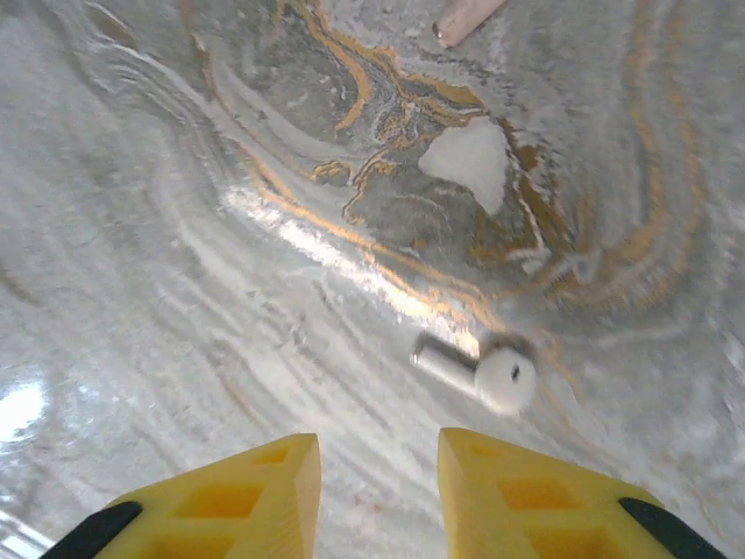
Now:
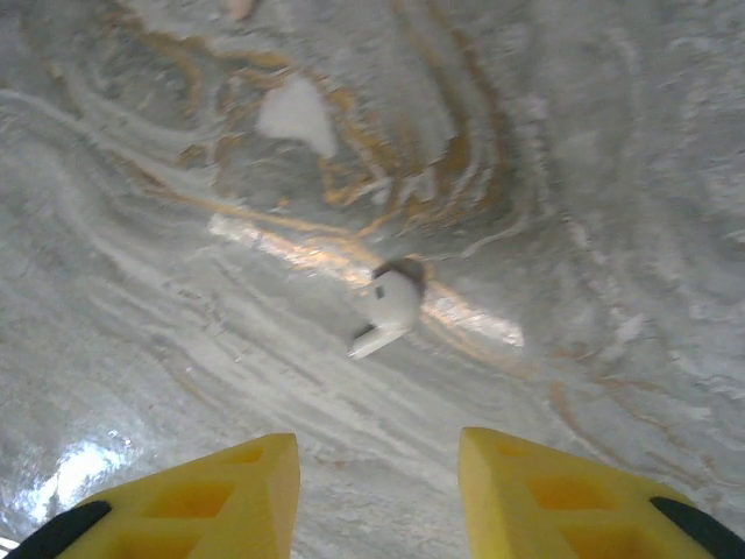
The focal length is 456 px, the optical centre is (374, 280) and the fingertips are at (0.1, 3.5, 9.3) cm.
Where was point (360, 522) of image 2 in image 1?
out of view
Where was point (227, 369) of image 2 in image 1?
[288, 392]
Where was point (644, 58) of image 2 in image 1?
out of view
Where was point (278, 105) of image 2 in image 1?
[452, 145]
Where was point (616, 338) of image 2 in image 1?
[730, 458]
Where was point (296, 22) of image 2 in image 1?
[508, 64]
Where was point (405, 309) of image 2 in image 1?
[514, 381]
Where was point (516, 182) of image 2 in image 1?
[689, 287]
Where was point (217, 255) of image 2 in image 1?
[320, 278]
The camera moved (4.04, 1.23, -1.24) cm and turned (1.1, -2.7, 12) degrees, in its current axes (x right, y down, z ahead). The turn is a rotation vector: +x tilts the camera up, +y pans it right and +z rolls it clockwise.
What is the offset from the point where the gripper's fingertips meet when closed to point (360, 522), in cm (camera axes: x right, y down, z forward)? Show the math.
Match in image 1: out of view, so can't triangulate
Depth ≈ 18.9 cm
Right of the camera = (x − centre x) × depth / focal length = (360 − 374) × 18.9 / 456 = -0.6 cm
Down from the camera = (y − centre y) × depth / focal length = (522 − 280) × 18.9 / 456 = 10.0 cm
From the fingertips = (right, down, depth) − fingertips = (-0.6, 10.0, 18.9) − (0.1, 3.5, 9.3) = (-0.7, 6.5, 9.6) cm
Would the fingertips close on that exact spot? no
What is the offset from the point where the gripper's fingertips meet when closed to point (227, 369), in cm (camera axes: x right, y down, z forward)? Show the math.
Match in image 1: (288, 392)
Lens distortion: small
Corrected for the turn = (288, 392) rotated by (-1.1, 2.7, -12) degrees = (335, 414)
Disparity in x = 335 − 227 = 108 px
Pixels from centre = 335 − 374 = -39 px
Depth = (focal length × move right − pixels from centre × move ahead) / disparity = (456 × 4.04 − (-39) × (-1.24)) / 108 = (1842.24 − 48.36) / 108 = 1793.88 / 108 = 16.6 cm
Right of the camera = (x − centre x) × depth / focal length = (227 − 374) × 16.6 / 456 = -5.4 cm
Down from the camera = (y − centre y) × depth / focal length = (369 − 280) × 16.6 / 456 = 3.2 cm
From the fingertips = (right, down, depth) − fingertips = (-5.4, 3.2, 16.6) − (0.1, 3.5, 9.3) = (-5.5, -0.3, 7.3) cm
Would the fingertips close on that exact spot? no
